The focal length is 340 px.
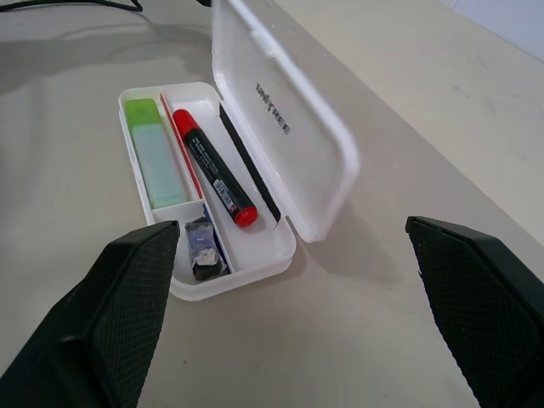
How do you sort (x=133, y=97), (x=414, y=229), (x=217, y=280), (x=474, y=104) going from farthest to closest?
1. (x=474, y=104)
2. (x=133, y=97)
3. (x=217, y=280)
4. (x=414, y=229)

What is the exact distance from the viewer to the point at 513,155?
0.394m

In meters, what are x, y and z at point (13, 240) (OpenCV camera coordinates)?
(-0.164, 0.025, 0.215)

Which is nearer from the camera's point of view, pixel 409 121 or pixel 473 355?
pixel 473 355

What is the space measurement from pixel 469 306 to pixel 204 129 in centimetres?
27.4

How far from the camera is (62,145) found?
27.1 cm

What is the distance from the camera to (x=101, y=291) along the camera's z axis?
6.1 cm

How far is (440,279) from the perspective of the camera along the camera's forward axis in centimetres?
8.4

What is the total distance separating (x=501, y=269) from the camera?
66mm

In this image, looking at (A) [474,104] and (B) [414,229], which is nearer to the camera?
(B) [414,229]

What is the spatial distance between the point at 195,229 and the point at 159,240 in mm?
142

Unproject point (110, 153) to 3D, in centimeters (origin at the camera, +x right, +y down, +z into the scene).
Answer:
(-13.0, -4.0, 27.6)

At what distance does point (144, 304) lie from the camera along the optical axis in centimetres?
7.4

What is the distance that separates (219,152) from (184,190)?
0.193 feet

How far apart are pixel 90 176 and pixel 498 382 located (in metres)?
0.271

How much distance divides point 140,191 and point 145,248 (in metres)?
0.182

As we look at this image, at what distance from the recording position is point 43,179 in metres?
0.247

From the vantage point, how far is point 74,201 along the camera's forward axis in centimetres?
24.1

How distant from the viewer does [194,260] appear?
0.213 metres

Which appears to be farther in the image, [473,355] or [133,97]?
[133,97]

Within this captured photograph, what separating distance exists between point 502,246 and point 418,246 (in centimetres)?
2.6

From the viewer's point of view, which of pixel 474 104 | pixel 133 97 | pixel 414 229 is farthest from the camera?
pixel 474 104

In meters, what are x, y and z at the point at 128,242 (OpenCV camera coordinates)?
(-0.031, 0.009, 0.075)
